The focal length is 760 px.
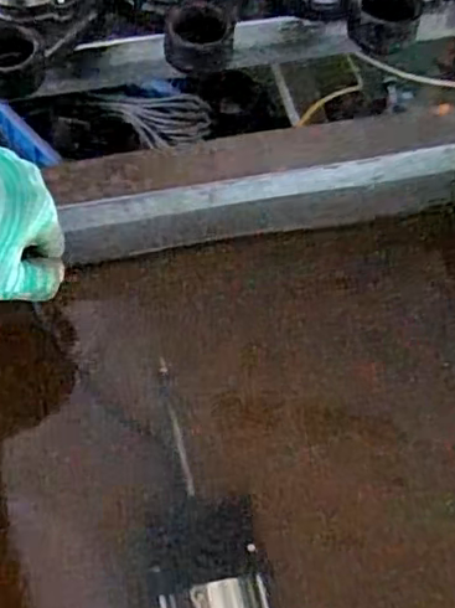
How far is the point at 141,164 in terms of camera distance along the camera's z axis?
1.919 ft

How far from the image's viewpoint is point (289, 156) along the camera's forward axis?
0.603 meters

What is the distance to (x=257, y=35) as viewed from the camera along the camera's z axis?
0.674 m

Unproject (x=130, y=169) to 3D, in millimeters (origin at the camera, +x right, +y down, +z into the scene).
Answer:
(-75, -105, 581)

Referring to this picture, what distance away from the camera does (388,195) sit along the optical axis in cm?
66.0

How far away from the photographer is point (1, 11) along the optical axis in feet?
1.929

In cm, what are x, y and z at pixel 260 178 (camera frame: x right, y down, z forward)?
(2.5, -9.9, 59.5)

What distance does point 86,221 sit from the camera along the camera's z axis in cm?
58.3

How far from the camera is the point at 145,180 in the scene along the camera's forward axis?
0.583 metres

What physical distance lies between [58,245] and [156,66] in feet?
0.810

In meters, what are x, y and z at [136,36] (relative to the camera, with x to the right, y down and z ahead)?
(-0.077, -0.228, 0.626)

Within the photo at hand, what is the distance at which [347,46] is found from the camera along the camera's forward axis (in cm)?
70.8

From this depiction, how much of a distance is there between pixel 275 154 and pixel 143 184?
0.354 feet

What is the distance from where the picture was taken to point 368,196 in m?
0.661

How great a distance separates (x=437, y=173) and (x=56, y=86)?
335 millimetres
